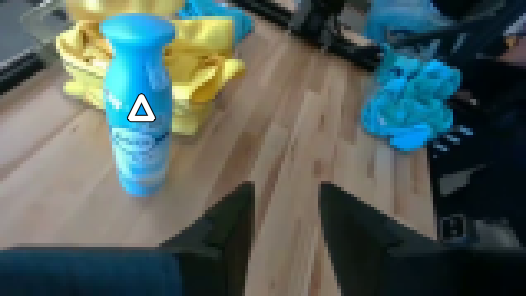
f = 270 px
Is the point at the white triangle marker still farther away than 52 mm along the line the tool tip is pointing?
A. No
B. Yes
B
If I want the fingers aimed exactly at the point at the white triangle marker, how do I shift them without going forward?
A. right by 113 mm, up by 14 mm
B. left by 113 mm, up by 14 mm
B
